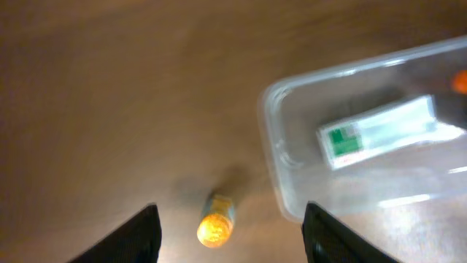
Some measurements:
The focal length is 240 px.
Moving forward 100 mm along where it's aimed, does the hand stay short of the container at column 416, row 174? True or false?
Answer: true
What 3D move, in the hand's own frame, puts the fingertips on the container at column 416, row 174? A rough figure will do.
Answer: 242 mm right, 116 mm down, 185 mm forward
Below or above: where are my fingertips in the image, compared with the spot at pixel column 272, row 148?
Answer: below
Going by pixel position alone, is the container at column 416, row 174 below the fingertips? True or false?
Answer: false
